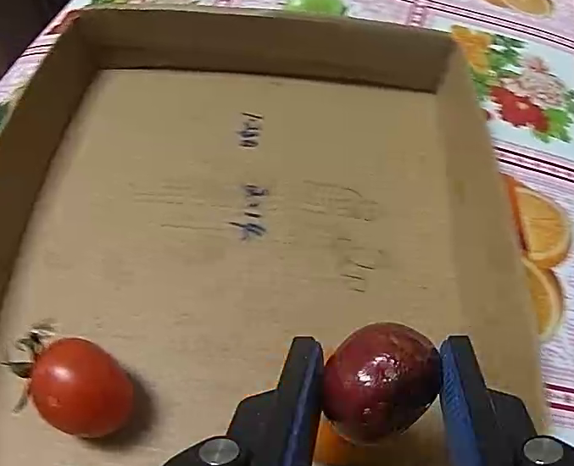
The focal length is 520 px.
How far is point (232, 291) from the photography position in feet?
0.653

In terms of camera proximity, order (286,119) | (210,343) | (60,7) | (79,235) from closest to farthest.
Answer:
(210,343) → (79,235) → (286,119) → (60,7)

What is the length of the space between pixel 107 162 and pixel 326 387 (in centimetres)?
16.7

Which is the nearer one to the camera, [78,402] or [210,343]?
[78,402]

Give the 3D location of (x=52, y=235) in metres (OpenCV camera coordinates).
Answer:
(-0.103, 0.002, 0.212)

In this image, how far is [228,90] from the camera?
26.0cm

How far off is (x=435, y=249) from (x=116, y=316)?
0.433ft

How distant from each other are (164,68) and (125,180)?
0.078 meters

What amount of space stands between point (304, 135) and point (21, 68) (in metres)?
0.188

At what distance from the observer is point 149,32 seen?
0.829 feet

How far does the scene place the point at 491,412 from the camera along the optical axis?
0.087 m

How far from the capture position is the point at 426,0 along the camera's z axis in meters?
0.316

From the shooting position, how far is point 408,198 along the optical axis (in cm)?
22.7

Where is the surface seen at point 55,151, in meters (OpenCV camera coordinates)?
(-0.115, -0.039, 0.238)

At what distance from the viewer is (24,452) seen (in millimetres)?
162

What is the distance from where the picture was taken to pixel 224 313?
19.4 centimetres

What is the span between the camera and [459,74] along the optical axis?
0.773ft

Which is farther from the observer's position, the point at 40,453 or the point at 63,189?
the point at 63,189

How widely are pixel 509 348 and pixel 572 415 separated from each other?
0.049 metres

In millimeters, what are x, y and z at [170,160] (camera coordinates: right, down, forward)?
(-54, -33, 235)

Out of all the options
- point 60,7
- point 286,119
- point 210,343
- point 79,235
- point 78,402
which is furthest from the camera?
point 60,7

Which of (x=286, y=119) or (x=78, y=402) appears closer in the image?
(x=78, y=402)

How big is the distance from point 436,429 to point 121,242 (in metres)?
0.142
